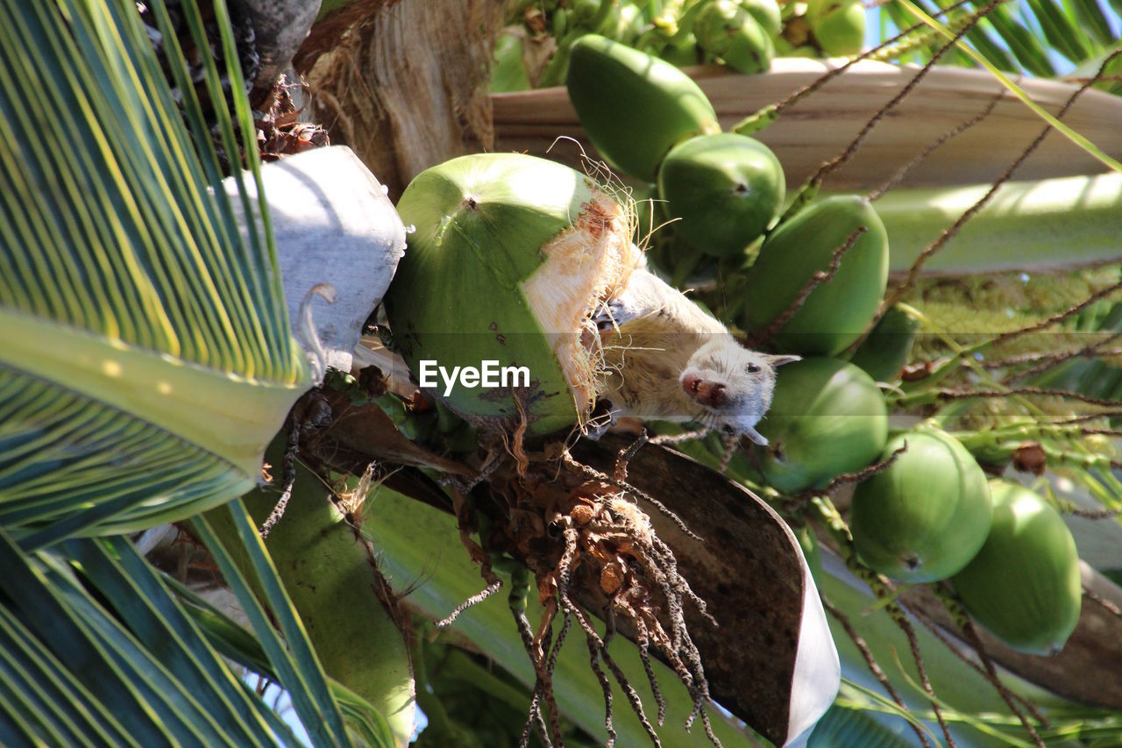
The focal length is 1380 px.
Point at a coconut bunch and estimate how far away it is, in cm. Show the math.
Position in the image: (836, 344)
Edges: (589, 39), (1042, 649)
Apparent size = sqrt((1042 - 589)**2 + (649 - 39)**2) = 760 px
True size ~ 61.9 cm
Depth = focal length * true size / apparent size = 1380 * 61.9 / 760 = 112.4 cm
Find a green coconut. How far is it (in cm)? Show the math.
Position in the image: (508, 287)
Edges: (504, 154), (511, 428)
Apparent size = sqrt((511 - 504)**2 + (428 - 154)**2) = 274 px
True size ~ 17.5 cm
Depth = focal length * true size / apparent size = 1380 * 17.5 / 274 = 88.1 cm
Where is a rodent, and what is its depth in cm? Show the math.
Position in the image: (679, 363)
Edges: (598, 313), (764, 412)
Apparent size = sqrt((764 - 598)**2 + (412 - 313)**2) = 193 px
True size ~ 13.7 cm
Depth = focal length * true size / apparent size = 1380 * 13.7 / 193 = 98.0 cm
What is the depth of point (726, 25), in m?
1.35
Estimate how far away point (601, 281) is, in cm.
89.6
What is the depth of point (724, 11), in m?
1.36
